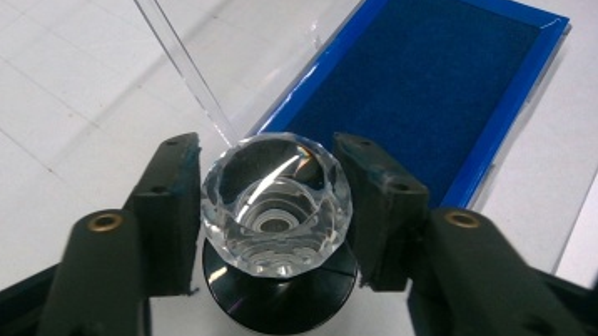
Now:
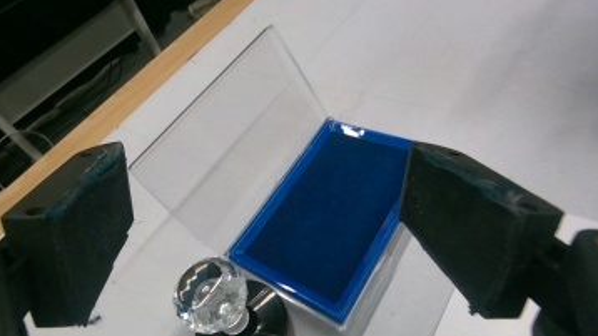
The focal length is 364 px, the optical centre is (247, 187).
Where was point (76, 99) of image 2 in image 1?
out of view
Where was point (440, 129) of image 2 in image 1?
[547, 2]
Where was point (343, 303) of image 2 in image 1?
hidden
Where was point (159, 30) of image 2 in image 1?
out of view
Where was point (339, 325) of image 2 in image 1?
hidden
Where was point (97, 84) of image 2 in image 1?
out of view
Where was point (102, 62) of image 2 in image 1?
out of view
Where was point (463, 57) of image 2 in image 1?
out of view
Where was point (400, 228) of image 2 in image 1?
[506, 129]
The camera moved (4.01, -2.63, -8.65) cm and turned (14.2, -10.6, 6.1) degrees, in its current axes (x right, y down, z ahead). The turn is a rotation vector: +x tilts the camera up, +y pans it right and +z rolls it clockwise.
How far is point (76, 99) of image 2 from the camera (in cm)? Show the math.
Match in image 1: out of view, so can't triangulate
Depth: about 191.2 cm
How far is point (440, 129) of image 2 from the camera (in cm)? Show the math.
Match in image 1: (547, 2)
Lens distortion: small
Without the rotation = (547, 2) rotated by (-14.2, 10.6, -6.1) degrees = (617, 47)
Parallax in x = 617 - 440 = 177 px
Pixels from centre = 617 - 247 = 370 px
Depth = (focal length * move right - pixels from centre * move ahead) / parallax = (364 * 4.01 - 370 * (-8.65)) / 177 = (1459.64 - (-3200.5)) / 177 = 4660.14 / 177 = 26.3 cm
